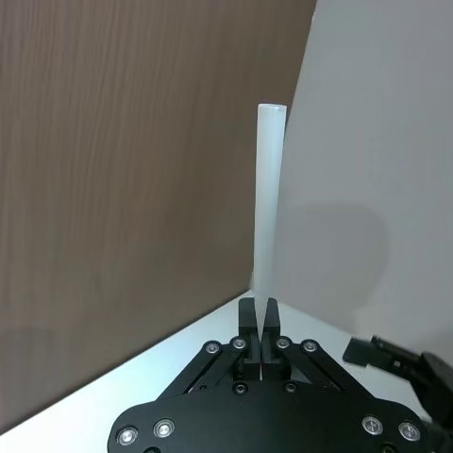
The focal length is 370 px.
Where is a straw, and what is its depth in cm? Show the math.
Position in the image: (268, 198)
Opposite edges: (257, 338), (272, 104)
Size in the image = √((272 − 257)² + (338 − 104)²) = 234 px
Real size ≈ 9.6 cm
Distance = focal length × real size / size in the image = 370 × 9.6 / 234 = 15.2 cm
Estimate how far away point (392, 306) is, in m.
0.708
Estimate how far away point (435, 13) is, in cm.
57.6
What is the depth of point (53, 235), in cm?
37.1
